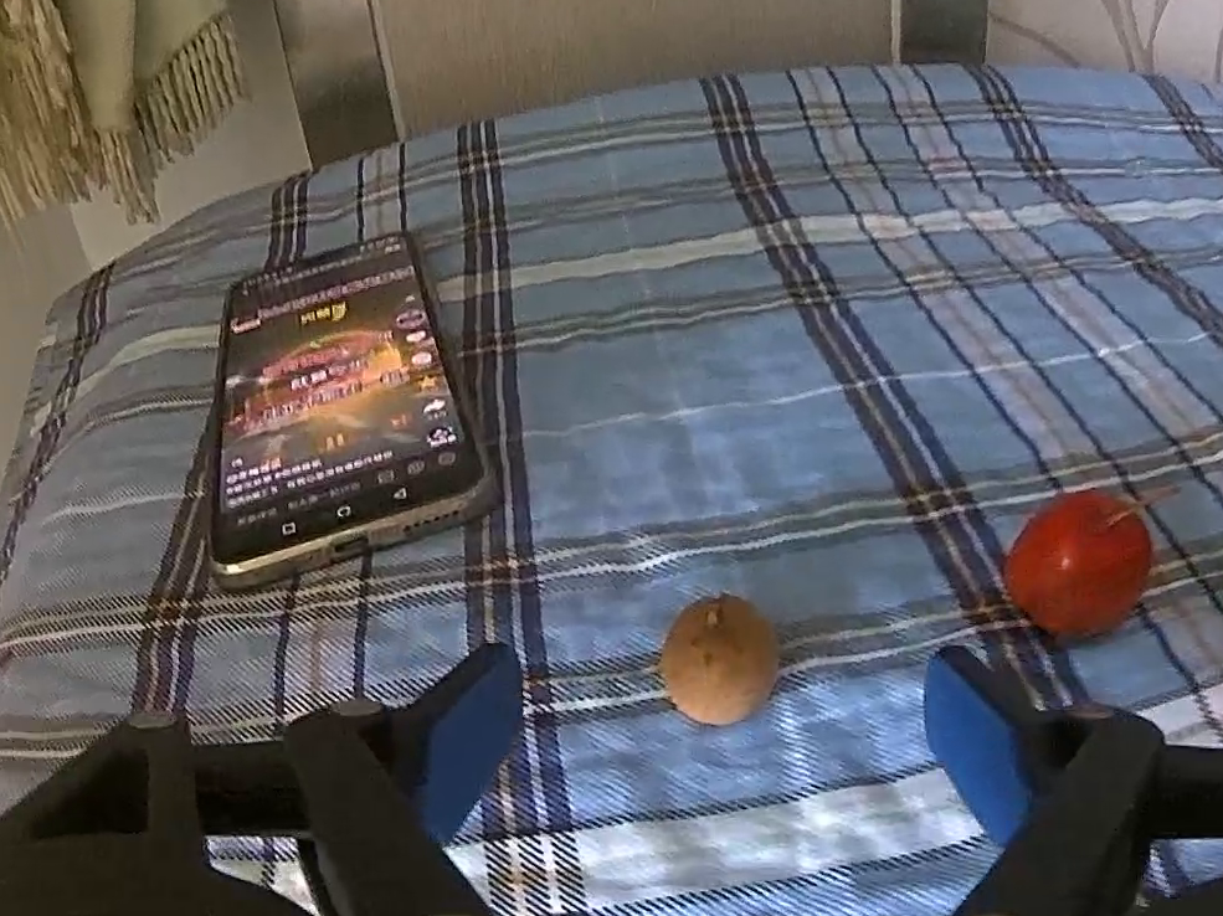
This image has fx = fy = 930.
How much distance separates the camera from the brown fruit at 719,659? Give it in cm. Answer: about 16.8 cm
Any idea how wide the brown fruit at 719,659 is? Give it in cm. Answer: about 2.4 cm
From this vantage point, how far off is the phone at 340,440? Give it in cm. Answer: about 24.1 cm
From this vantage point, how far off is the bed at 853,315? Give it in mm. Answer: about 287 mm
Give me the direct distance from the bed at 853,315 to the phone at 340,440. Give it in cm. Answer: about 15.8 cm
